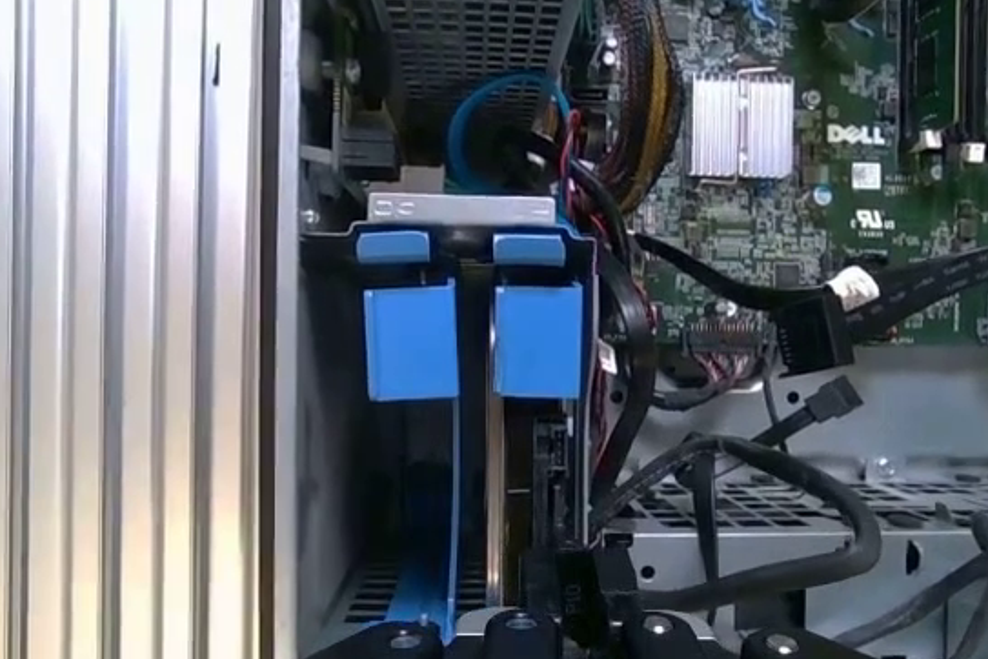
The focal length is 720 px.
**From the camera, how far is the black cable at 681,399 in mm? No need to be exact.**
304

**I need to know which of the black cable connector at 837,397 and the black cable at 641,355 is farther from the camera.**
black cable connector

